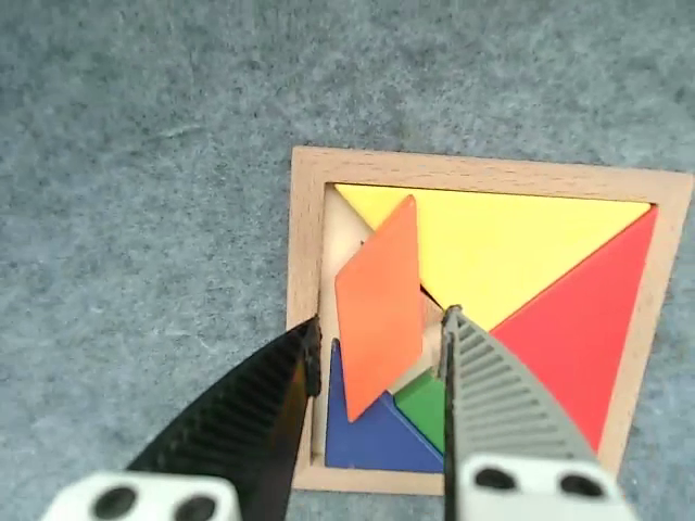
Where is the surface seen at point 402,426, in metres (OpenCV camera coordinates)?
(0.019, 0.057, 0.170)

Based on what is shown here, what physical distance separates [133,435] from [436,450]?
0.11 m

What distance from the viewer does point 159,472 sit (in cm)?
7.8

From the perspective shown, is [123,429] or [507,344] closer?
[507,344]

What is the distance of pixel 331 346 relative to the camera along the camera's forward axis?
16.7cm

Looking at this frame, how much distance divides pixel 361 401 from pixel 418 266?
4.9 centimetres

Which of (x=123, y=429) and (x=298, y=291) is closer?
(x=298, y=291)

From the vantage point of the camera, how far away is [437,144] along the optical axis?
0.500ft

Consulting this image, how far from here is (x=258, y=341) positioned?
0.17 meters

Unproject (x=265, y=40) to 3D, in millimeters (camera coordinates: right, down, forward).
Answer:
(-24, -64, 144)

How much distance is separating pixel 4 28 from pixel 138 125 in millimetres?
46

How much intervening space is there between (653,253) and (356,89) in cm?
10.5

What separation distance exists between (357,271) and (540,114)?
0.07 metres

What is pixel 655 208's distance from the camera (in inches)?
5.88

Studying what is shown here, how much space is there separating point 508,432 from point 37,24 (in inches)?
6.46

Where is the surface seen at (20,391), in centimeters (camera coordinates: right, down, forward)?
(-11.7, 4.6, 17.6)

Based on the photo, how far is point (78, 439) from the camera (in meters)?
0.18

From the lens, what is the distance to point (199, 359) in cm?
17.2

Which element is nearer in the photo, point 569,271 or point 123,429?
point 569,271

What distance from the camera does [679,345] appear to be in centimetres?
17.2

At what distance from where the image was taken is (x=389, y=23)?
0.14m
